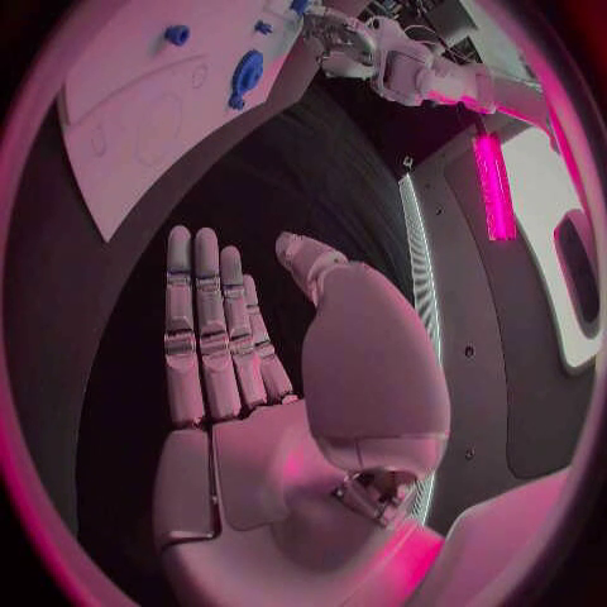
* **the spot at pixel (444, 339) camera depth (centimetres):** 126.3
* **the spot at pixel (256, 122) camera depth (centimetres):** 34.0
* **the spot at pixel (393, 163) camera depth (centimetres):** 217.8
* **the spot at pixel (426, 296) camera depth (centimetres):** 148.9
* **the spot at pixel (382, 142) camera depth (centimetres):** 197.8
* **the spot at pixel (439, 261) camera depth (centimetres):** 150.8
